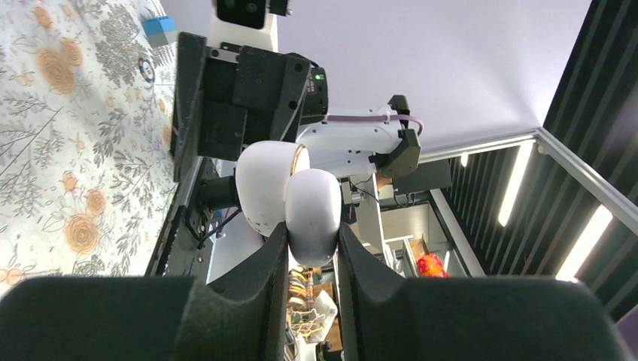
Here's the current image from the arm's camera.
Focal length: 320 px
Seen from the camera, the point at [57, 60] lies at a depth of 13.4 inches.
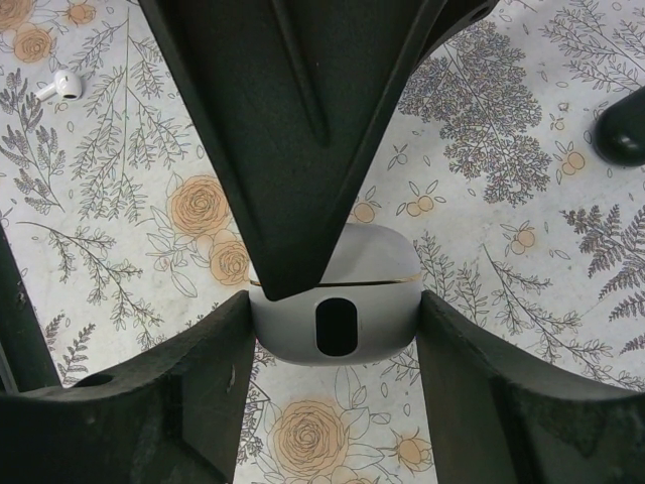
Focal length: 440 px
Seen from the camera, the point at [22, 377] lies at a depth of 10.0 inches.
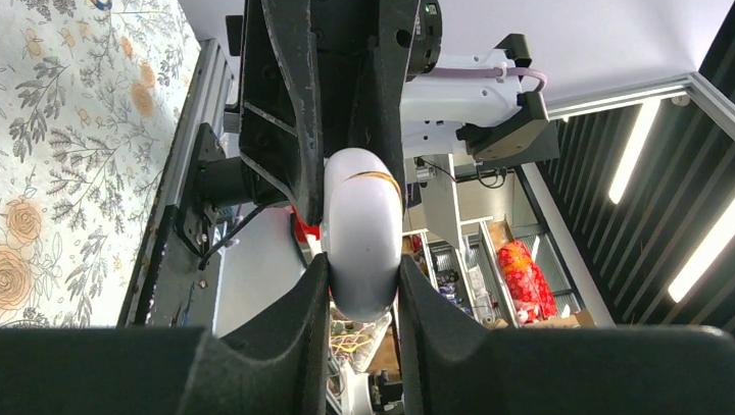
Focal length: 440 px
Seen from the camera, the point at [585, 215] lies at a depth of 160.6 inches.
